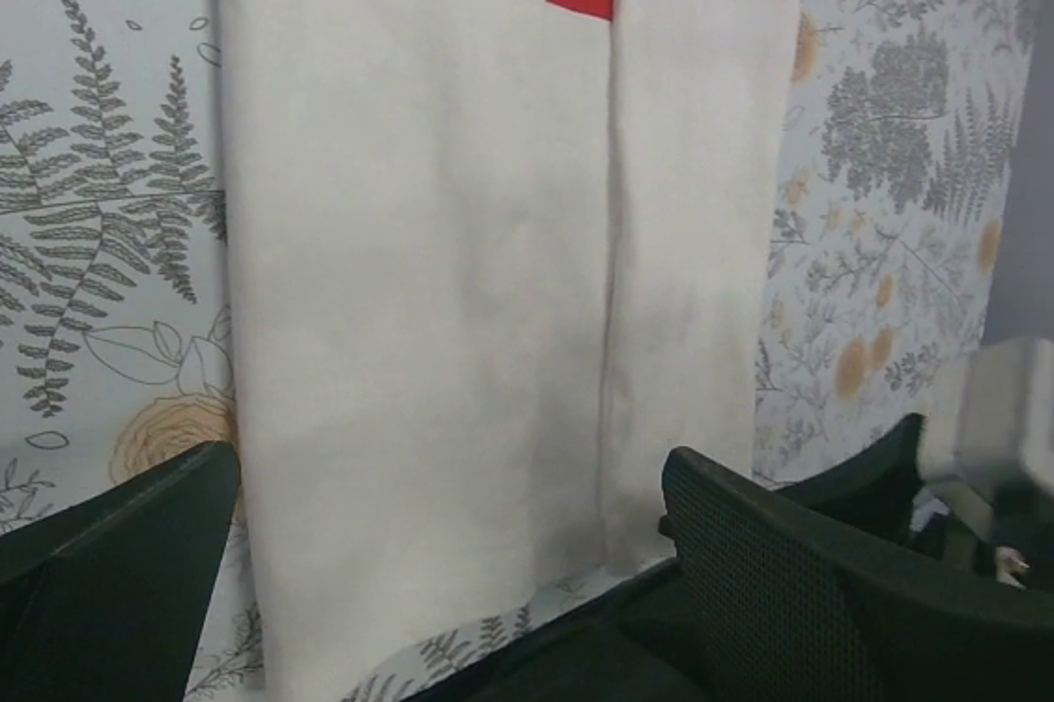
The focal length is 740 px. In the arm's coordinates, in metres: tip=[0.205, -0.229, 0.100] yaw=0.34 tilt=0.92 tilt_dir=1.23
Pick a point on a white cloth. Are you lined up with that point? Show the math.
White cloth: pixel (425, 204)
Where the gripper would land, going straight down: (262, 390)
Offset right in the image ≈ 0.057 m
Offset up in the image ≈ 0.053 m
Image right, in the arm's axes = (cos(yaw), sin(yaw)) = (cos(0.34), sin(0.34)) = (0.943, 0.333)
Image up, in the arm's axes = (-sin(yaw), cos(yaw)) = (-0.333, 0.943)
Move = offset right × image right + offset up × image up = 0.057 × (0.943, 0.333) + 0.053 × (-0.333, 0.943) = (0.036, 0.069) m
Goal = tip + move = (0.205, -0.229) + (0.036, 0.069) = (0.241, -0.160) m
Length of the move = √(0.036² + 0.069²) = 0.078 m
Lined up (within 0.02 m)? 0.078 ≥ 0.02, so no
